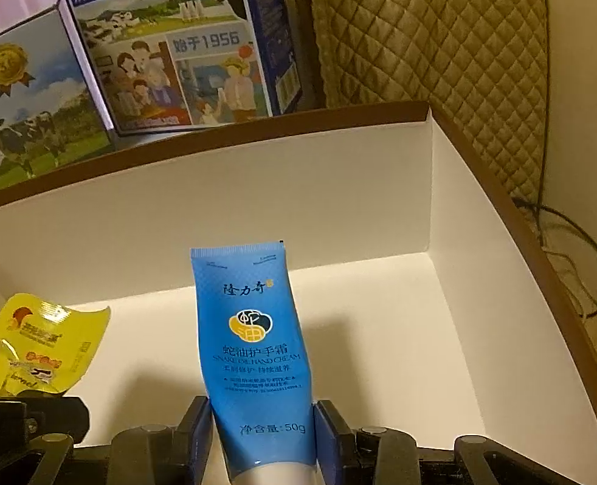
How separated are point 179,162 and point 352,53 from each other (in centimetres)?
38.8

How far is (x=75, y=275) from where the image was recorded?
309 mm

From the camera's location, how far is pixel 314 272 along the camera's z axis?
31.8cm

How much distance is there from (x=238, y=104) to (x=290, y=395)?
0.407 meters

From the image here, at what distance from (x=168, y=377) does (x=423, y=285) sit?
0.580 feet

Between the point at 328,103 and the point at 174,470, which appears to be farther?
the point at 328,103

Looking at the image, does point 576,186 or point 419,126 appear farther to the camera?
point 576,186

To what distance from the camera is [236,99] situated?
480 millimetres

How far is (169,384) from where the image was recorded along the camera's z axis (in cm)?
26.5

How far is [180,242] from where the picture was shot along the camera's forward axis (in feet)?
0.974

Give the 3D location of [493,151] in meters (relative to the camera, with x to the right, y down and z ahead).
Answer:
(0.323, -0.157, 0.700)

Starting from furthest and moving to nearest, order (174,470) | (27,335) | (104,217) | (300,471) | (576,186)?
(576,186) → (104,217) → (27,335) → (300,471) → (174,470)

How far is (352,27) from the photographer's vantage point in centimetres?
54.2

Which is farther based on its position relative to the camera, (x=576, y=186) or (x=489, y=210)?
(x=576, y=186)

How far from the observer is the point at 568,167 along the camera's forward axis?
689mm

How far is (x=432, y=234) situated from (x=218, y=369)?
20.0 centimetres

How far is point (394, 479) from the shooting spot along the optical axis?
0.072 metres

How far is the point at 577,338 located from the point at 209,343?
125mm

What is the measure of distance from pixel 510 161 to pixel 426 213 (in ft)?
1.718

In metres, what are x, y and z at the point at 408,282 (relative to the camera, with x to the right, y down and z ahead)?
(0.075, 0.026, 0.301)

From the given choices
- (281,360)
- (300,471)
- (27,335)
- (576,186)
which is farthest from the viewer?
(576,186)

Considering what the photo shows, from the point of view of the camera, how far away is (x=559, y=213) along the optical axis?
73.4 cm

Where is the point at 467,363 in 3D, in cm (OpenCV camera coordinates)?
(9.9, 6.7, 24.4)
